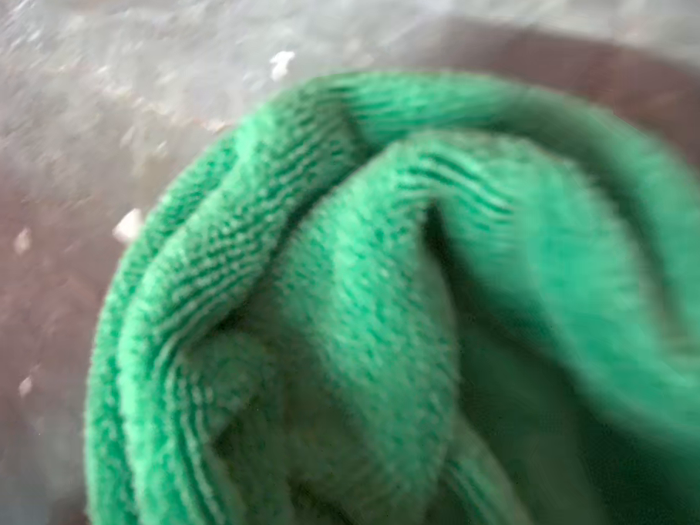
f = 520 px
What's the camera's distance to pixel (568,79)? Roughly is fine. 10 cm.
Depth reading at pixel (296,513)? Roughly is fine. 7 cm.
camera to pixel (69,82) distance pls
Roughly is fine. 15 cm.
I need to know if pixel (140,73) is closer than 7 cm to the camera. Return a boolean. False
